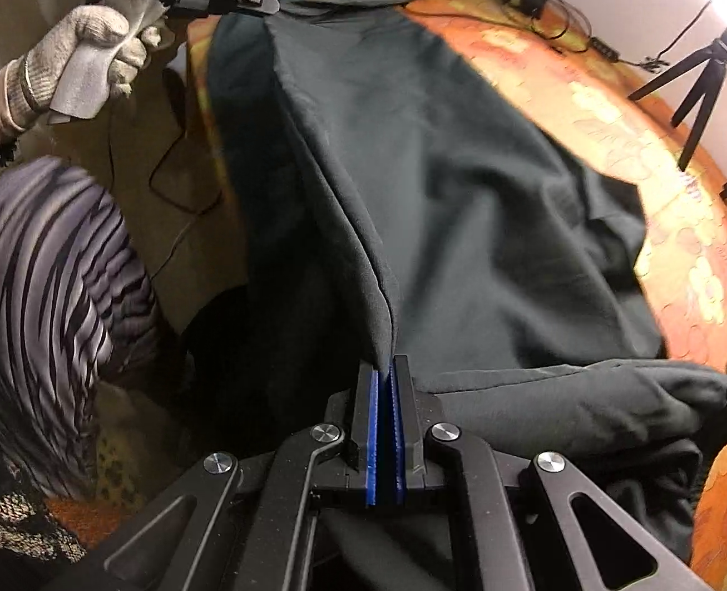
- depth reading for pixel (470, 333): 6.3 inches
- estimated depth of pixel (196, 28): 13.8 inches
- pixel (602, 91)–pixel (470, 333) distance: 15.4 inches
